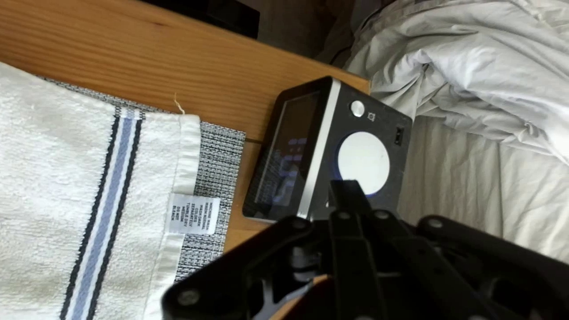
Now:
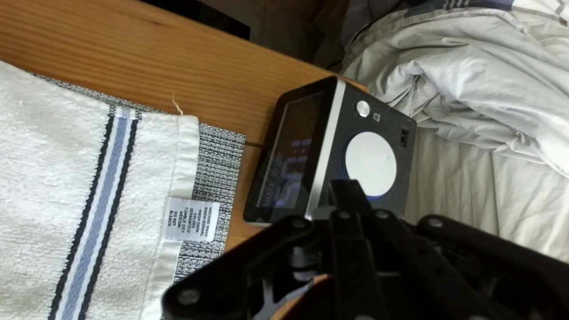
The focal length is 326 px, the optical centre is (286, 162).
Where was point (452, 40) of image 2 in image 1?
[462, 28]
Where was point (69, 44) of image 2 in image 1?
[75, 48]
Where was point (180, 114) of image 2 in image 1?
[182, 113]
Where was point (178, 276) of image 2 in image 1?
[181, 266]
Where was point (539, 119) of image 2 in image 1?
[549, 110]
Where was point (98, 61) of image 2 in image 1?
[104, 63]
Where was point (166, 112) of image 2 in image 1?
[169, 111]
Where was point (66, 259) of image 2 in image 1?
[79, 251]
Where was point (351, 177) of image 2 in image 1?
[344, 176]
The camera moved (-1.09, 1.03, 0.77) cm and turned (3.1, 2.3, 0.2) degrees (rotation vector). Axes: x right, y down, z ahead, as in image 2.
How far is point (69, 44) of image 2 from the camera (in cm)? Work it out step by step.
Same point in image 1: (75, 48)
Lens distortion: small
Corrected for the turn = (75, 48) rotated by (-3.1, -2.3, -0.2) degrees = (59, 65)
Disparity in y = 65 − 44 = 21 px
Pixels from centre = 65 − 162 = -97 px
Depth = (focal length × move down − pixels from centre × move ahead) / disparity = (326 × 1.03 − (-97) × 0.77) / 21 = (335.78 − (-74.69)) / 21 = 410.47 / 21 = 19.5 cm
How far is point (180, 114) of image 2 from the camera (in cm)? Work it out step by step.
Same point in image 1: (182, 113)
Lens distortion: small
Corrected for the turn = (182, 113) rotated by (-3.1, -2.3, -0.2) degrees = (168, 131)
Disparity in y = 131 − 114 = 17 px
Pixels from centre = 131 − 162 = -31 px
Depth = (focal length × move down − pixels from centre × move ahead) / disparity = (326 × 1.03 − (-31) × 0.77) / 17 = (335.78 − (-23.87)) / 17 = 359.65 / 17 = 21.2 cm
